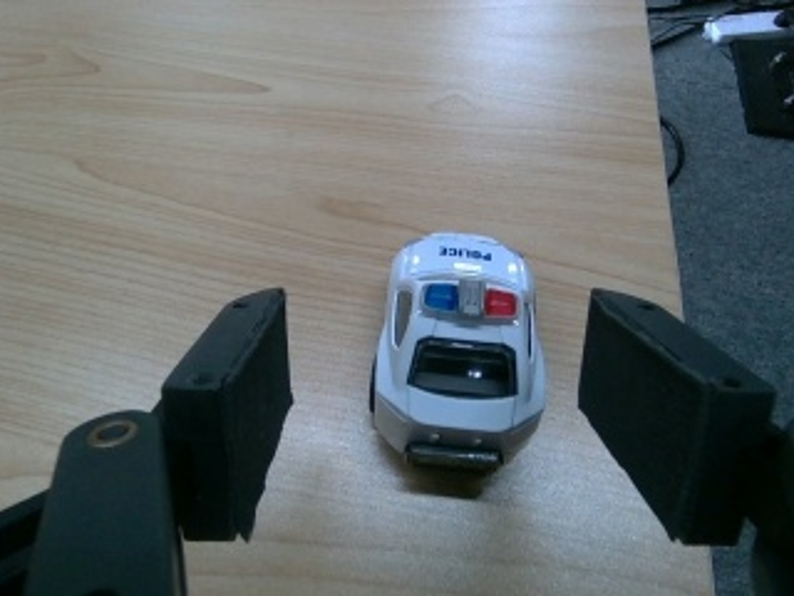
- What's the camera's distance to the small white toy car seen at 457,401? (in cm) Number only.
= 11.9
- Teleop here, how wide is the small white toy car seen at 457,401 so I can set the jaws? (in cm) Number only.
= 3.9
